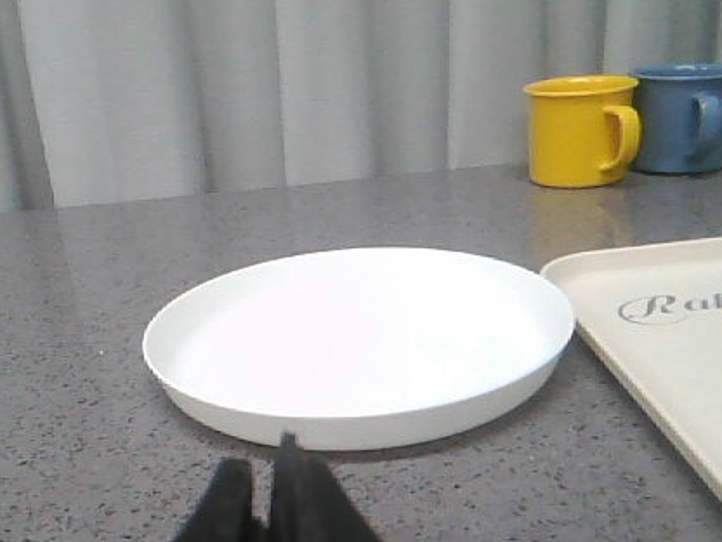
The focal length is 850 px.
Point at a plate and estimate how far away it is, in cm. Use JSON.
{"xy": [363, 337], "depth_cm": 40.0}
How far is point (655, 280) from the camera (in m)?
0.424
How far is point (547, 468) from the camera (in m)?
0.285
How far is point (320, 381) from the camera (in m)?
0.361
